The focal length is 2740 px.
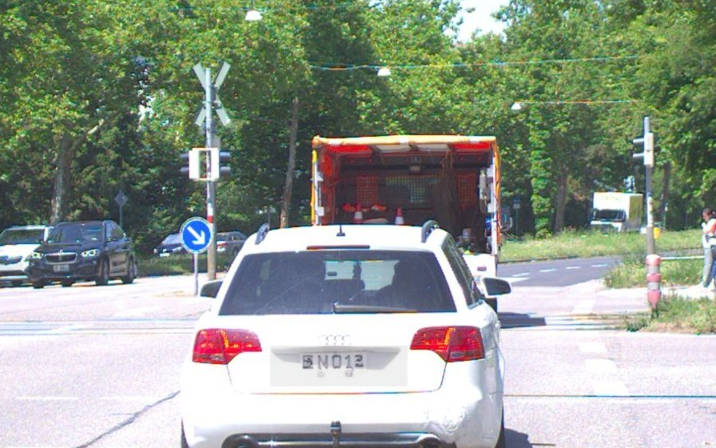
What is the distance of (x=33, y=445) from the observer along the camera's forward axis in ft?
57.6

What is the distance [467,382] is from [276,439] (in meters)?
1.00

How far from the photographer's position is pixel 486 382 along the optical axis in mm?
13808

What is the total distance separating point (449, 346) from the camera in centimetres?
1376

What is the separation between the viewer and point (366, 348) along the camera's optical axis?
13.7m

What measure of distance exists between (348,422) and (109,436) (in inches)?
188

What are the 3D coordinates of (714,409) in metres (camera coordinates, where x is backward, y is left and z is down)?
(-19.53, -2.54, 1.31)

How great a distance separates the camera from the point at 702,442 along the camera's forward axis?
17308mm

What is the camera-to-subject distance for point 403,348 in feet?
45.1

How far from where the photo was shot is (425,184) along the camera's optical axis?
117 feet

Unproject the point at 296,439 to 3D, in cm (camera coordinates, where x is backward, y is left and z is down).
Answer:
(-1367, 31, 107)

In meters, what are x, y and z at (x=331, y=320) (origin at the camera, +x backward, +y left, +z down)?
(-13.80, 0.14, 0.48)

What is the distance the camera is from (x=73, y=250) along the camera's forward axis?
215 ft

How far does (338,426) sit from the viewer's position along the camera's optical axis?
13638 millimetres

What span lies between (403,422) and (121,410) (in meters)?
7.03

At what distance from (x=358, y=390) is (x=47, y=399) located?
311 inches
